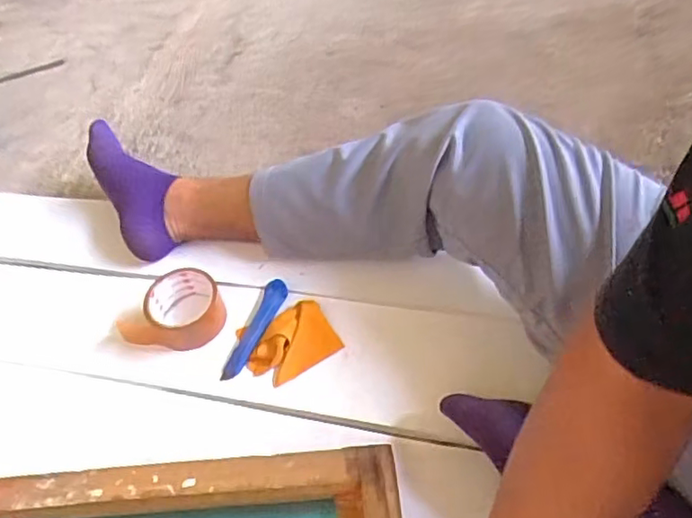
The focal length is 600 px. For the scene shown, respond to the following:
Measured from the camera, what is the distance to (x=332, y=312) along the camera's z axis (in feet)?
2.38

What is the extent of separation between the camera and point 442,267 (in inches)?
29.04

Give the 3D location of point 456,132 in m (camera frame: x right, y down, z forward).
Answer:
(0.113, -0.129, 0.610)

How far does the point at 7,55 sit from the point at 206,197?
0.84m

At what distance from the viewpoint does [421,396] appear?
67.7cm

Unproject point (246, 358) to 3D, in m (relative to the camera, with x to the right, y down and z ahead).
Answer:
(-0.116, 0.116, 0.700)

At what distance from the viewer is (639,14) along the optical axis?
1031mm

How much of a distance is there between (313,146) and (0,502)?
65.1 centimetres

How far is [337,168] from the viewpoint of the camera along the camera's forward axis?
715 mm

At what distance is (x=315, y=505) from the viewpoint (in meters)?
0.60

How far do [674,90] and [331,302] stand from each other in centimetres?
63.9

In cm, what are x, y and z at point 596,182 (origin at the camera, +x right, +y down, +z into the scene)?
(24.5, -7.5, 59.3)

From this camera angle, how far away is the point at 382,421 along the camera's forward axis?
2.197 feet

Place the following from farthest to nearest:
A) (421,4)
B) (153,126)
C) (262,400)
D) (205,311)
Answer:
(421,4), (153,126), (205,311), (262,400)

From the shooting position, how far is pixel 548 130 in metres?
0.60

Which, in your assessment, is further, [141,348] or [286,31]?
[286,31]

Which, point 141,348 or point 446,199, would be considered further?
point 141,348

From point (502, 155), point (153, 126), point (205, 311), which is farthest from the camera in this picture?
point (153, 126)

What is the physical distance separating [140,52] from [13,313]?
635 millimetres

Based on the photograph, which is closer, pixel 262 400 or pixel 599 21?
pixel 262 400

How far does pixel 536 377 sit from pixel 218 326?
14.73 inches

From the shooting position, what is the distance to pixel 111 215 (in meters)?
0.82

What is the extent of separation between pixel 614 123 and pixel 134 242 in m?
0.73
